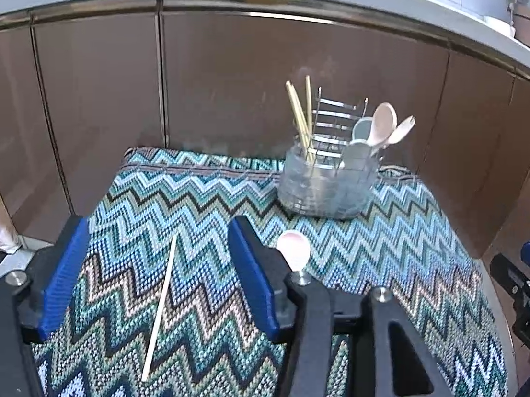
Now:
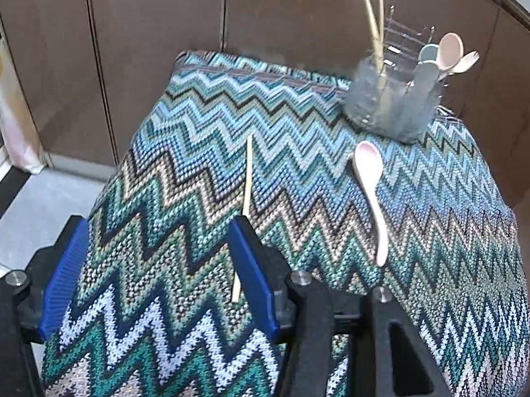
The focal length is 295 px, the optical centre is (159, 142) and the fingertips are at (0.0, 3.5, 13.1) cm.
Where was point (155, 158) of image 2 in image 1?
[87, 262]
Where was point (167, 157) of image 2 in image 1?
[96, 259]
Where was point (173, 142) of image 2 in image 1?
[103, 244]
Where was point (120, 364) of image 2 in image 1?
out of view
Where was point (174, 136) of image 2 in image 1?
[105, 239]
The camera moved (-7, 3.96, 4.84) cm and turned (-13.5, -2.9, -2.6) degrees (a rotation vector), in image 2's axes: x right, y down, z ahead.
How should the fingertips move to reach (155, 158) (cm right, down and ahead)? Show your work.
In image 1: (87, 262)
Lens distortion: too large to triangulate
Depth by eye: about 30.1 cm
Right of the camera = (x - centre x) * depth / focal length = (155 - 159) * 30.1 / 295 = -0.4 cm
Down from the camera = (y - centre y) * depth / focal length = (158 - 142) * 30.1 / 295 = 1.6 cm
Offset = (right, down, depth) - fingertips = (-0.4, 1.6, 30.1) - (0.0, 3.5, 13.1) = (-0.4, -1.9, 17.0) cm
Would closing now pinch that exact spot? no
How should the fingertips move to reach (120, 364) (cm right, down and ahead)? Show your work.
In image 1: out of view, so can't triangulate
Depth by eye: about 16.8 cm
Right of the camera: about -2.9 cm
Down from the camera: about 16.1 cm
Offset = (right, down, depth) - fingertips = (-2.9, 16.1, 16.8) - (0.0, 3.5, 13.1) = (-2.9, 12.6, 3.7) cm
Would closing now pinch that exact spot? no
